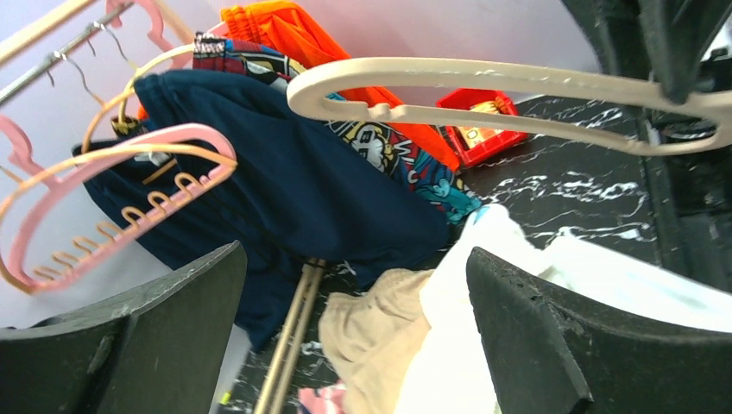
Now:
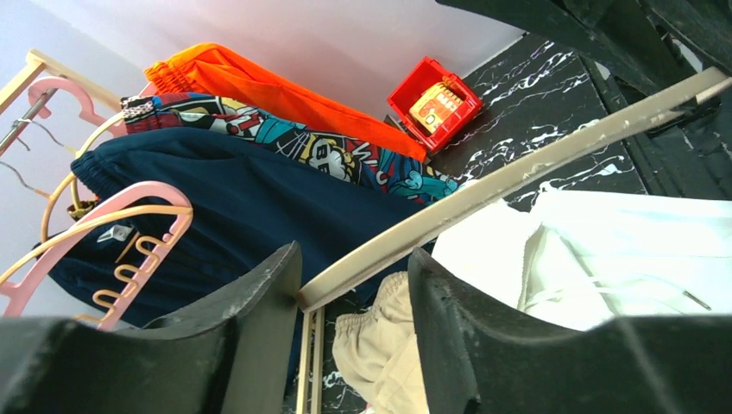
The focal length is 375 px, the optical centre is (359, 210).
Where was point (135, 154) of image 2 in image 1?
[197, 90]
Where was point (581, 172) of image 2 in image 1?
[602, 229]
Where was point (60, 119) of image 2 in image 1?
[130, 33]
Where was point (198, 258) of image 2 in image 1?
[220, 201]
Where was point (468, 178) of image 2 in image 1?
[492, 201]
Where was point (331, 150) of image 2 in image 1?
[374, 137]
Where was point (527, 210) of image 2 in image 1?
[542, 248]
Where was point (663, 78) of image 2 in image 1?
moved
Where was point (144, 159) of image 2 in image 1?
[203, 97]
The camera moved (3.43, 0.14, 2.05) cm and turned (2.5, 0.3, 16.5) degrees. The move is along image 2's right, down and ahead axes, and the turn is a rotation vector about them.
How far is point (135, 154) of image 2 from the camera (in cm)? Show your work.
In image 1: (197, 90)
Lens distortion: small
Without the rotation = (197, 90) rotated by (-2.5, -0.3, -16.5) degrees = (171, 158)
Parallax in x = 171 - 135 = 36 px
Pixels from centre = 171 - 359 = -188 px
Depth = (focal length × move right - pixels from centre × move ahead) / parallax = (375 × 3.43 - (-188) × 2.05) / 36 = (1286.25 - (-385.4)) / 36 = 1671.65 / 36 = 46.4 cm
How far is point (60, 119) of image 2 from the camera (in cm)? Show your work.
In image 1: (130, 33)
Lens distortion: small
Without the rotation = (130, 33) rotated by (-2.5, -0.3, -16.5) degrees = (93, 123)
Parallax in x = 93 - 60 = 33 px
Pixels from centre = 93 - 359 = -266 px
Depth = (focal length × move right - pixels from centre × move ahead) / parallax = (375 × 3.43 - (-266) × 2.05) / 33 = (1286.25 - (-545.3)) / 33 = 1831.55 / 33 = 55.5 cm
